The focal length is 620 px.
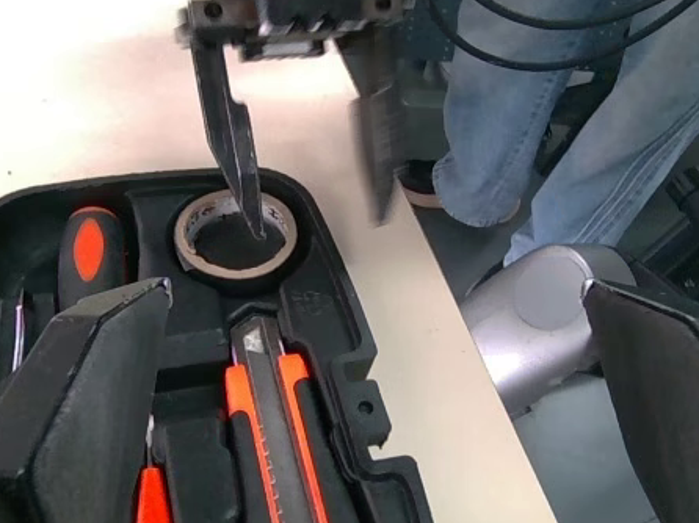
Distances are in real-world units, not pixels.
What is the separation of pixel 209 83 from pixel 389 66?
68mm

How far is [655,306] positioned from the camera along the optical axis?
86 millimetres

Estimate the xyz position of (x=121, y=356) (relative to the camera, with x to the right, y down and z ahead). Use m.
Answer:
(-0.030, 0.013, 0.080)

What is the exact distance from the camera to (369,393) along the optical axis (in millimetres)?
201

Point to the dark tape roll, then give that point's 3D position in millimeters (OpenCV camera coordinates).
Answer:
(232, 230), at (-48, -13, 254)

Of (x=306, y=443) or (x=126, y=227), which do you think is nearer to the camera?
(x=306, y=443)

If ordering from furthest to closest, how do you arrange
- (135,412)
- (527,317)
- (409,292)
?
(527,317)
(409,292)
(135,412)

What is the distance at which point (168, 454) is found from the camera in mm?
188

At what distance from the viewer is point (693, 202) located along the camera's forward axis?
55.4cm

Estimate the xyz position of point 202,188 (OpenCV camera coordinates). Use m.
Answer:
(-0.063, -0.031, 0.262)

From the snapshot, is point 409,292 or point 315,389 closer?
point 315,389

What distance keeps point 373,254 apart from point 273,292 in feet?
0.166

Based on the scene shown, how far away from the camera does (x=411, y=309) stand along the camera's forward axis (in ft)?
0.821

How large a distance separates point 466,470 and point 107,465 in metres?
0.158

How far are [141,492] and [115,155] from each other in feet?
0.565

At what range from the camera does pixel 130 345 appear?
3.33 inches

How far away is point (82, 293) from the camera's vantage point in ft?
0.715

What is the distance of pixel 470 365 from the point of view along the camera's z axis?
23.6cm
